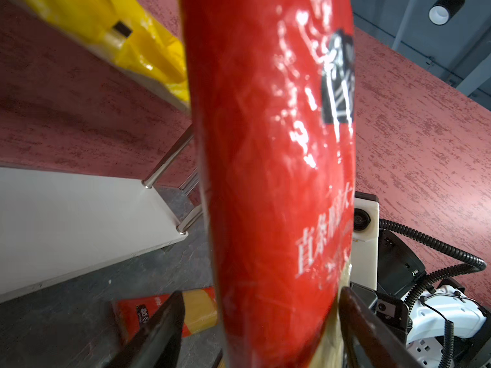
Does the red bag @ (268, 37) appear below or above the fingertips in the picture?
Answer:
Above.
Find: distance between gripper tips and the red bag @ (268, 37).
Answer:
92 mm.
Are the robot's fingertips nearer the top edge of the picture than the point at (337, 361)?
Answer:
Yes.
